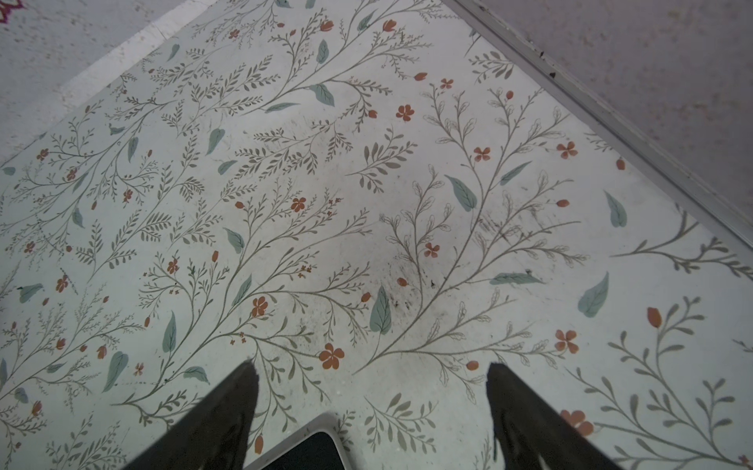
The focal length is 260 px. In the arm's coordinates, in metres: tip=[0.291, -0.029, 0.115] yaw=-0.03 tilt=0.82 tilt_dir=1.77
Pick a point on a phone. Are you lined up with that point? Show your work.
Phone: at (308, 450)
Spot straight below the gripper: (409, 352)
Offset right in the picture ≈ -0.074 m
Offset up in the picture ≈ -0.061 m
Picture right, in the arm's axes = (cos(yaw), sin(yaw)) = (cos(-0.03), sin(-0.03)) = (1.000, -0.030)
Picture up, in the arm's axes = (-sin(yaw), cos(yaw)) = (0.030, 1.000)
Move = offset right * picture right + offset up * picture up = -0.074 * (1.000, -0.030) + (-0.061) * (0.030, 1.000) = (-0.076, -0.059) m
Goal = tip + move = (0.291, -0.029) + (-0.076, -0.059) = (0.215, -0.088) m
Distance to move = sqrt((-0.076)^2 + (-0.059)^2) = 0.096 m
Lined up (within 0.02 m)? 0.096 >= 0.02, so no
